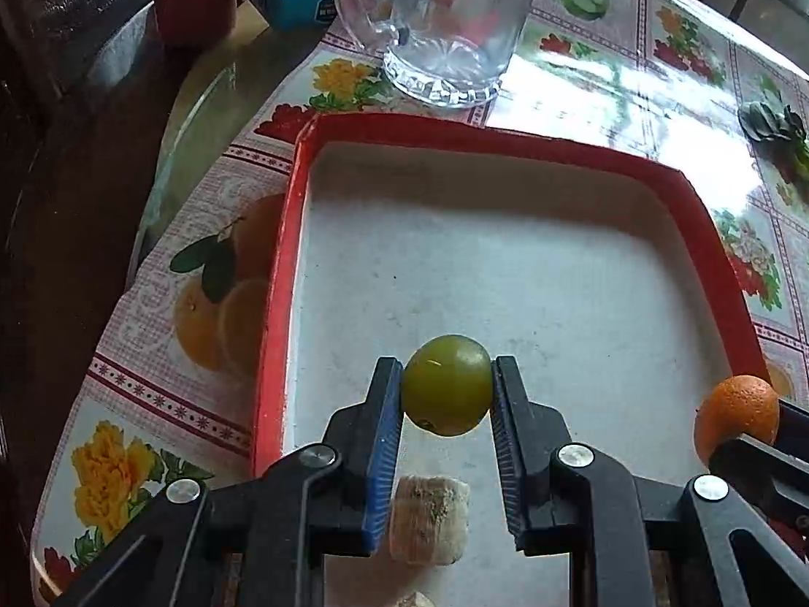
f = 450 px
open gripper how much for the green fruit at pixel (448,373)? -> 0.9 inches
